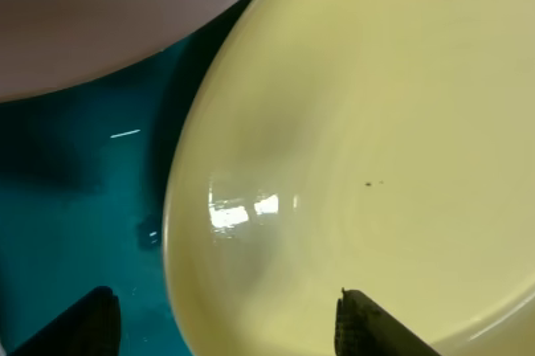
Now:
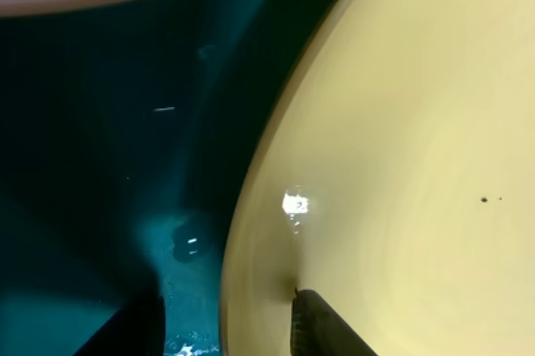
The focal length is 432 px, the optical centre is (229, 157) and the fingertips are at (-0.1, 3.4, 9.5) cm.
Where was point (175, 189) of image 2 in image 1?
[134, 194]
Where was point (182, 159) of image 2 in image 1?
[137, 170]
